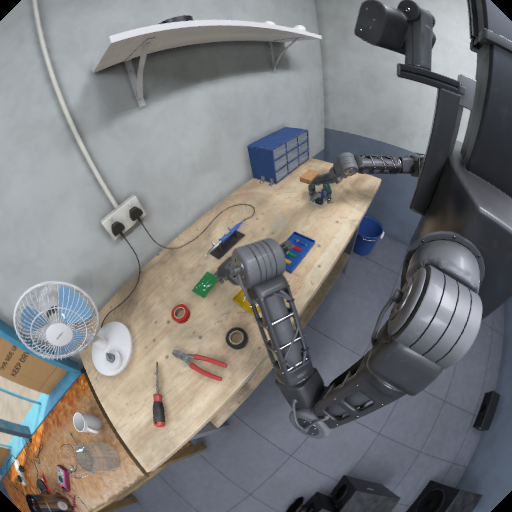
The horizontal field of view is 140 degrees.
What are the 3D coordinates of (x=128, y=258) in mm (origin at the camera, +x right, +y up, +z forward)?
(-512, -10, 733)

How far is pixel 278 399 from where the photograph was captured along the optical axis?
1.101m

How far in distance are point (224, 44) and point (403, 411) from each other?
7.283 feet

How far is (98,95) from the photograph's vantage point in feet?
1.207

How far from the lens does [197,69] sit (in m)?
0.557

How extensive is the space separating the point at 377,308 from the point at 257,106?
1.556 meters

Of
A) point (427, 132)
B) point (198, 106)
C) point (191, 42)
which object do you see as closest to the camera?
point (191, 42)

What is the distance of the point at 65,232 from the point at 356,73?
1.872 meters

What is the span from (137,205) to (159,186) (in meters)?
0.121

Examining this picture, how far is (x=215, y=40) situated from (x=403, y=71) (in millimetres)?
752

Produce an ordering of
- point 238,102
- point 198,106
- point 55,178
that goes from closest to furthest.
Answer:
point 55,178, point 198,106, point 238,102

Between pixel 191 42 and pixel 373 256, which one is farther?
pixel 373 256

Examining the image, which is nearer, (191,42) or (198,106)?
(191,42)

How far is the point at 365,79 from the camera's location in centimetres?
95.3

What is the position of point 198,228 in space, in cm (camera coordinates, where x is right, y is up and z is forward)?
(-25.5, 12.2, 90.0)

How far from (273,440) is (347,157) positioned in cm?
152.9

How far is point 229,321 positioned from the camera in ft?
1.976

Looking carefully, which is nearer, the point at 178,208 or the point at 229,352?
the point at 229,352

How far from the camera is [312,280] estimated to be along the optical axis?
649mm

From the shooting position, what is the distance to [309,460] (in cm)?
79.8

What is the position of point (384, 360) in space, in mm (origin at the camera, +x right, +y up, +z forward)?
(148, -120, 189)

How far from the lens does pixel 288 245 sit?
39.5 centimetres

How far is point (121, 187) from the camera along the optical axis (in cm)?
59.4
